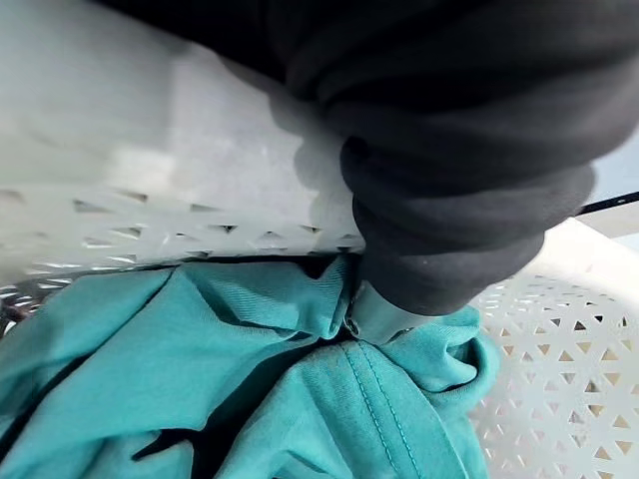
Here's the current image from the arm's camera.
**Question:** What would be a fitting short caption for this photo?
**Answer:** Black gripper grasping clothing in a basket

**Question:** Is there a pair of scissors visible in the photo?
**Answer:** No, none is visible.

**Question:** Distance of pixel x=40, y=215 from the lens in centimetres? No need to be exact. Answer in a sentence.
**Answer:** Pixel x=40, y=215 sits 6 centimeters from the camera.

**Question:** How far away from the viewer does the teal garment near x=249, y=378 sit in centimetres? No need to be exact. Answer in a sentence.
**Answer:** As far as I can tell, the teal garment near x=249, y=378 is 10 centimeters from the camera.

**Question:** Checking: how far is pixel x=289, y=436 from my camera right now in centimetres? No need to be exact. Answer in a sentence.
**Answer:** Pixel x=289, y=436 is at a depth of 9 centimeters.

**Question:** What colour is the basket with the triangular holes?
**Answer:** The basket is white.

